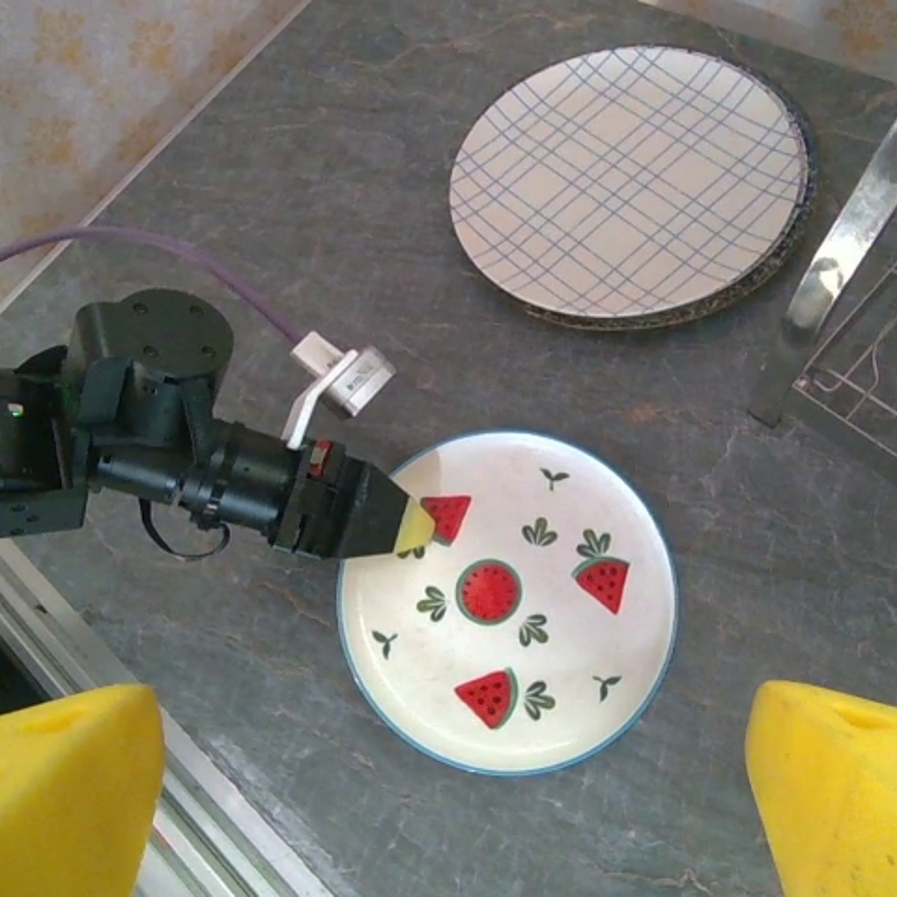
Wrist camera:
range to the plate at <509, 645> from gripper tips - 37.4 cm.
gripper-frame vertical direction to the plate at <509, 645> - Down.
